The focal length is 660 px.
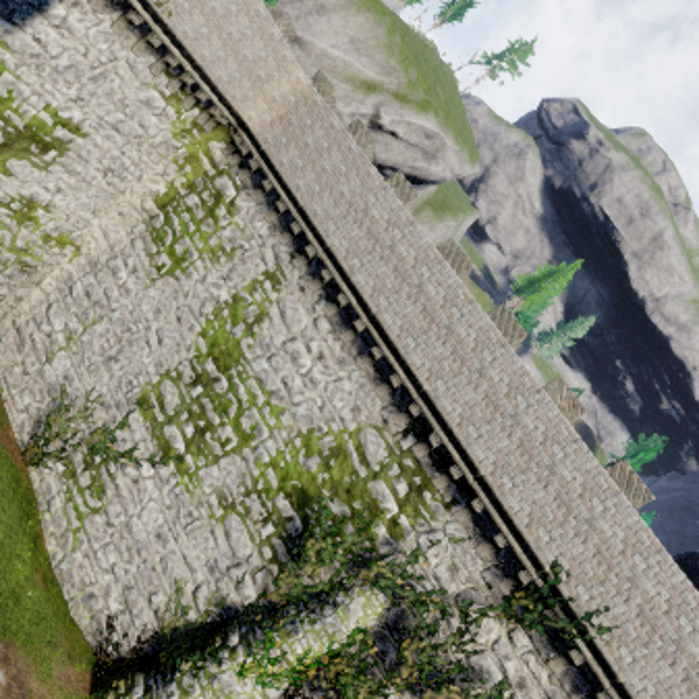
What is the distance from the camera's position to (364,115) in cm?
5965

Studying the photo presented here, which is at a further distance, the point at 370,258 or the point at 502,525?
the point at 370,258

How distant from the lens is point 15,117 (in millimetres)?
17669

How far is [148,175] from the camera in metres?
22.8

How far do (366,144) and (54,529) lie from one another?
18.3 meters

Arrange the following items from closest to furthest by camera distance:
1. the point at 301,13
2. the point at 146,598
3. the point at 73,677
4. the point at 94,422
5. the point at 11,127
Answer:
the point at 11,127 → the point at 73,677 → the point at 146,598 → the point at 94,422 → the point at 301,13

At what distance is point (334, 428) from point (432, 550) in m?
4.29

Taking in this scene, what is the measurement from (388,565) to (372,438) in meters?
3.47

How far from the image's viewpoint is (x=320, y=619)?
18.6m

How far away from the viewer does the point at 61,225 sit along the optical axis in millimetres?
22423

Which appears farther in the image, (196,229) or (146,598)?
(196,229)

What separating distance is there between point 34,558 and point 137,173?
13.4m

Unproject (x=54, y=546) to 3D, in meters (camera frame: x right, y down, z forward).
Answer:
(-10.08, 6.73, 21.79)

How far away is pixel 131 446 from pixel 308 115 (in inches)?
498

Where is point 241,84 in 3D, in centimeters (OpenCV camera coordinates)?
(-354, -868, 2098)

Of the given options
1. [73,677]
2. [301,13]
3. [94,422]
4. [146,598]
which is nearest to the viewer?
[73,677]

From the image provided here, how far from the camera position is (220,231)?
22.5 m

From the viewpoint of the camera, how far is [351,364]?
66.9ft

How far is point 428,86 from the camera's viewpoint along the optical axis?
64.9 meters

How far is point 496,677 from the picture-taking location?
17878 millimetres

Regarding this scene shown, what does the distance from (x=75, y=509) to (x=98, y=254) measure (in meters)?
9.24

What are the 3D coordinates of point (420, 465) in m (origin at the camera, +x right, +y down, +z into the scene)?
(1.87, 3.22, 19.33)
